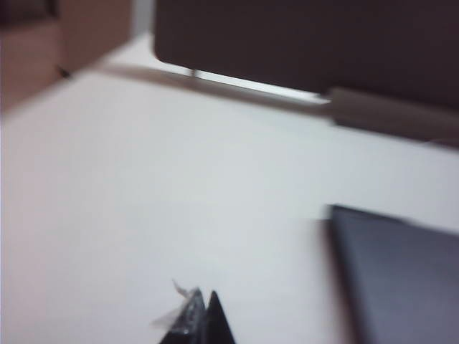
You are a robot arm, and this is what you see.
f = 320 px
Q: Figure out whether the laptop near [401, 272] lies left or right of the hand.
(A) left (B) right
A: B
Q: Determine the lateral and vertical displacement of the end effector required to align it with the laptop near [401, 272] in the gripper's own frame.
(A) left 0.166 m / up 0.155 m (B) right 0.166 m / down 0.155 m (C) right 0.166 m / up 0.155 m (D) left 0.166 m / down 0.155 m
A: B
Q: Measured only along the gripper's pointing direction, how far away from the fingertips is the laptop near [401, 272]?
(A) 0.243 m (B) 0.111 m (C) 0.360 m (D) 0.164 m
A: D
